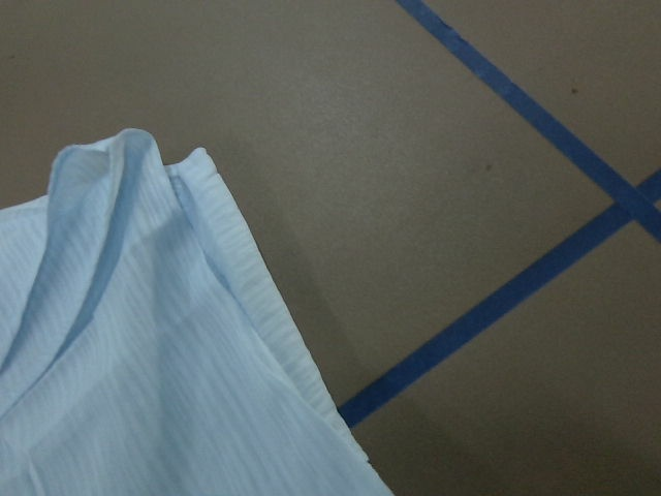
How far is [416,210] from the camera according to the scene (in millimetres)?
225

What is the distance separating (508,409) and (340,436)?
6.8 cm

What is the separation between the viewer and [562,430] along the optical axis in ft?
0.600

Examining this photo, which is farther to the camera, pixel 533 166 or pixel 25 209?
pixel 25 209

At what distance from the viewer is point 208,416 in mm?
209

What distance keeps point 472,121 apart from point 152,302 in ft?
0.591

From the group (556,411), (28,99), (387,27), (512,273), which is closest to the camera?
(556,411)

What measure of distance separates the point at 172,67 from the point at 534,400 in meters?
0.265

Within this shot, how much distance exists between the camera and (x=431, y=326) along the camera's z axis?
8.12 inches

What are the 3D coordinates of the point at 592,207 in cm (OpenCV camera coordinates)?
(11.3, -1.7, 20.7)

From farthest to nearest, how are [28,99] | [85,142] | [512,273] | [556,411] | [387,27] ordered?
[28,99] > [85,142] > [387,27] > [512,273] > [556,411]

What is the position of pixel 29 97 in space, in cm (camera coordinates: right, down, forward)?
(-19.7, -9.7, 31.0)

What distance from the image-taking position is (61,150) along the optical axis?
28.9 centimetres

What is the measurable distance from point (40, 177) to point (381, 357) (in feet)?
0.751

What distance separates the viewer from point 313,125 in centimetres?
25.3

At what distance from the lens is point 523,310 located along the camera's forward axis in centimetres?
20.0

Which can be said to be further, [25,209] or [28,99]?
[28,99]

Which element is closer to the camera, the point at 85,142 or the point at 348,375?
the point at 348,375

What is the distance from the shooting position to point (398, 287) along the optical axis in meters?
0.215

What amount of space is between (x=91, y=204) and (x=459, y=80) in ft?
0.677

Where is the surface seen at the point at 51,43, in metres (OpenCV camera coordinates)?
(-0.190, -0.137, 0.322)

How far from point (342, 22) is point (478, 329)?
185 millimetres

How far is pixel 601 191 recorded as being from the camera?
208 mm
